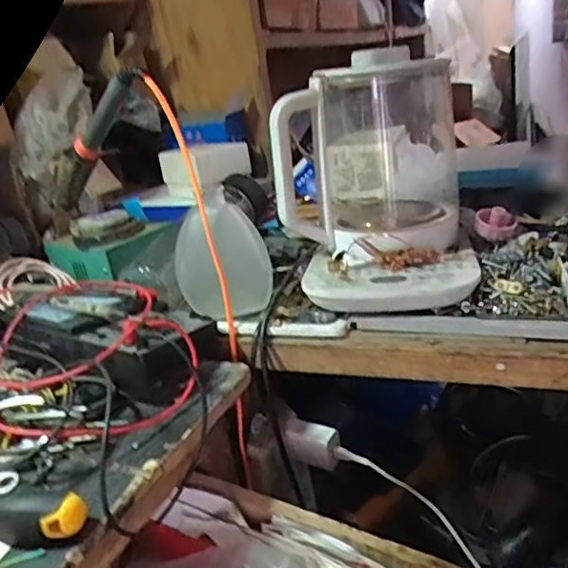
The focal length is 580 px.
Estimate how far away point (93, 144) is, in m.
0.595
